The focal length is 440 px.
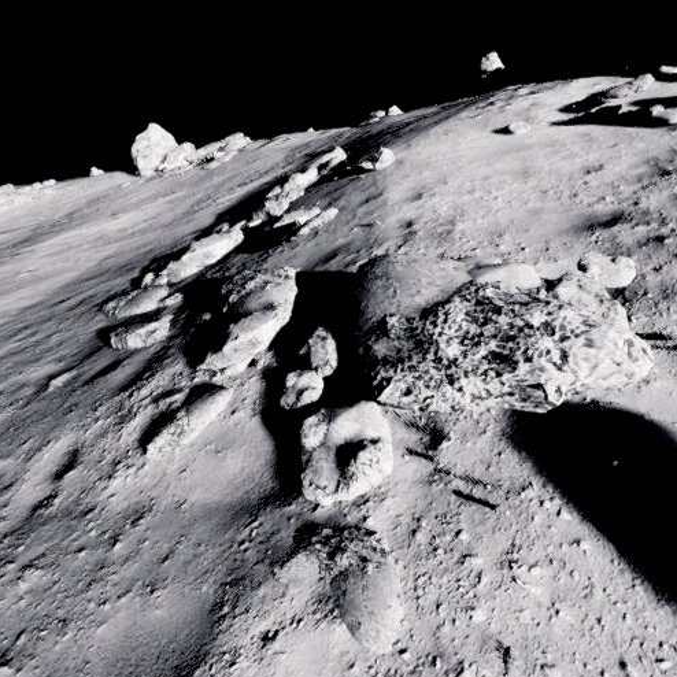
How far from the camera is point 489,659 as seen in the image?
108 inches

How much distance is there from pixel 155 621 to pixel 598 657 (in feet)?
9.44

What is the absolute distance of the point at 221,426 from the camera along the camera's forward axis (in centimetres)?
485

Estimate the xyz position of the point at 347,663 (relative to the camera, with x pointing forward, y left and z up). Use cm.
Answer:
(281, -4, -202)

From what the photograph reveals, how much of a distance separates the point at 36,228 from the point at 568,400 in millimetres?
26998

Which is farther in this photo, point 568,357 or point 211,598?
point 568,357

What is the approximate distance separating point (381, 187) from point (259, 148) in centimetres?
1672

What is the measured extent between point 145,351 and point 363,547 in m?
4.85

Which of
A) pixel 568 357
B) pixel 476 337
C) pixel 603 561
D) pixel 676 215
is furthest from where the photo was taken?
pixel 676 215

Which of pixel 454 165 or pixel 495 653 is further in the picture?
pixel 454 165

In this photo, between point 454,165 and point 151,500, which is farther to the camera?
point 454,165

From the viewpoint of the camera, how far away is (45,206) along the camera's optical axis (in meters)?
26.9

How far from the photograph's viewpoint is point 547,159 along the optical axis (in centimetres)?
928

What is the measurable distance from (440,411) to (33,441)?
510 cm

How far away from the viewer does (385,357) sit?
441 centimetres

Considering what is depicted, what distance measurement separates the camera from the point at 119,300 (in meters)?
9.21

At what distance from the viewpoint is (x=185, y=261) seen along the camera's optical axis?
9.28m

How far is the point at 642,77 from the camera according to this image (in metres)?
11.0

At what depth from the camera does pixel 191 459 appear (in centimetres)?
460

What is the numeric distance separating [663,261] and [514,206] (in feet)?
7.94

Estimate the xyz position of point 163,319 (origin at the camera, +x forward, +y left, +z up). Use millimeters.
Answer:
(7398, 3053, 327)

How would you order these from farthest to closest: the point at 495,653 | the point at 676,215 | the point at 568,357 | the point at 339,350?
1. the point at 676,215
2. the point at 339,350
3. the point at 568,357
4. the point at 495,653

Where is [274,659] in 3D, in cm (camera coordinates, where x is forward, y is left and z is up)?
(287, 42, -206)
